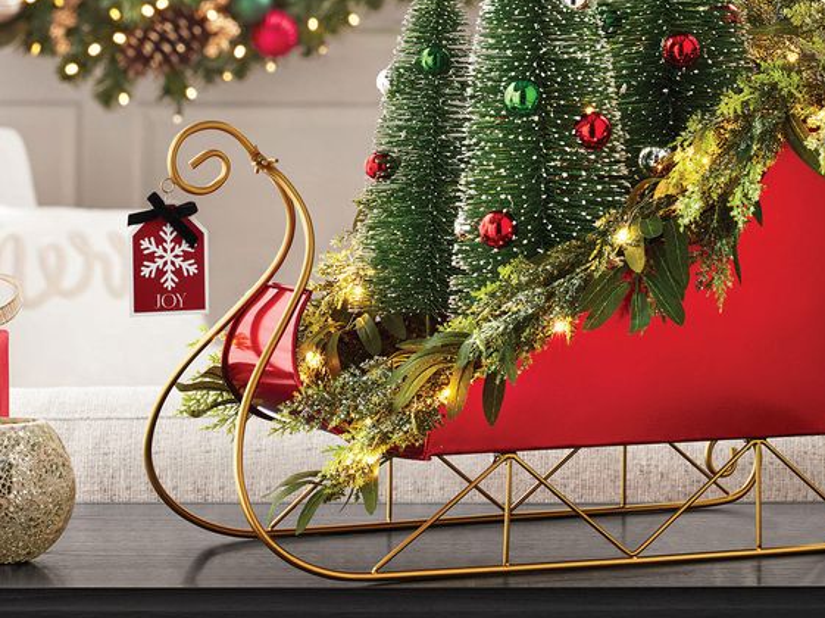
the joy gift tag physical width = 0.05 metres
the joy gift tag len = 0.08 metres
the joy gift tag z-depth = 1.48 metres
